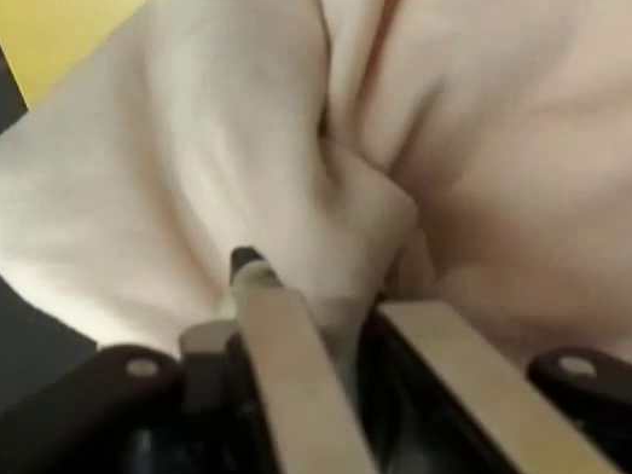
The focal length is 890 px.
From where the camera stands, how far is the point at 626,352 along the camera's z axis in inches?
6.49

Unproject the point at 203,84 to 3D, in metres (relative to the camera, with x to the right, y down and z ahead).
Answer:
(-0.022, -0.030, 0.172)

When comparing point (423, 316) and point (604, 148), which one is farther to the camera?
point (604, 148)

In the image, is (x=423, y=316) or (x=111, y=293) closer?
(x=423, y=316)

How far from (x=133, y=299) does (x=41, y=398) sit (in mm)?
65

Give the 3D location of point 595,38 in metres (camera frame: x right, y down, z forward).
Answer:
(0.052, -0.039, 0.183)

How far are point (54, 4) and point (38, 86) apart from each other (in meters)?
0.101

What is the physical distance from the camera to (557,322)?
0.534 feet

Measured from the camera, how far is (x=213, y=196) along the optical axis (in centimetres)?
16.8

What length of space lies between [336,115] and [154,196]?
39mm

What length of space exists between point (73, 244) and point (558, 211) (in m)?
0.093

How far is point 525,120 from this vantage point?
0.179 metres

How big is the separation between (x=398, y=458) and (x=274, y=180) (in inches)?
2.12

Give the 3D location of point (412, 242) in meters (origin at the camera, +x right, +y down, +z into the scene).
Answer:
(0.017, 0.001, 0.167)

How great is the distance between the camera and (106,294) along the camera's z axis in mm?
175

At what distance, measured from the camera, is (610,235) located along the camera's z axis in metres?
0.170

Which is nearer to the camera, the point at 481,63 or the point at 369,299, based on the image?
the point at 369,299

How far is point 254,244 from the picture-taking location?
16.2cm

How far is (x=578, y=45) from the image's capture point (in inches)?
7.20

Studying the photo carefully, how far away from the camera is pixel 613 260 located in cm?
16.8

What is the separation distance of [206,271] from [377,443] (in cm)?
4.7
